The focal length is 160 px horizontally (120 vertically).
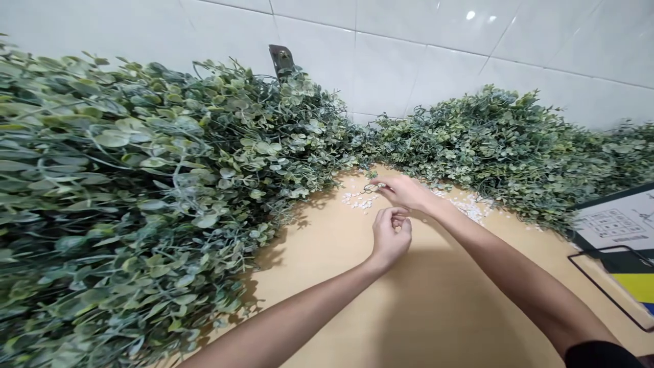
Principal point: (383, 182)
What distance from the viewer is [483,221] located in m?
0.407

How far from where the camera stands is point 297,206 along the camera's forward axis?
0.363 metres

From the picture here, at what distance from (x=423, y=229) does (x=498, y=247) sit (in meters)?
0.151

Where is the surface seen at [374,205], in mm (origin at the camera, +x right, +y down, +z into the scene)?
(-22, 73, 390)

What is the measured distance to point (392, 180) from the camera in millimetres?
298

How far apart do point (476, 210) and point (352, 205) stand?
318 millimetres

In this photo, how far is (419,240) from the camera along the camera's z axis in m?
0.340

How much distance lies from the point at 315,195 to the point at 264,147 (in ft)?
0.619

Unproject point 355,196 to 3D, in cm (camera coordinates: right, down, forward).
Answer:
(-6.8, 4.4, 40.3)

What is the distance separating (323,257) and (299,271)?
0.042 m

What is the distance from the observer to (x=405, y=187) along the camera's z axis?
28.7 centimetres

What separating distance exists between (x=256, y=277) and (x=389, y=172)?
0.403 m

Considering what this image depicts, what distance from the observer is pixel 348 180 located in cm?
44.1

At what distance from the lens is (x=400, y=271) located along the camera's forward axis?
285mm

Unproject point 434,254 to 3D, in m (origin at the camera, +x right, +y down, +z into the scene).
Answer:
(0.098, 0.182, 0.315)

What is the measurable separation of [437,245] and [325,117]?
1.420ft

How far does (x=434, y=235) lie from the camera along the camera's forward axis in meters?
0.351

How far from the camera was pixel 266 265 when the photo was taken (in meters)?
0.272
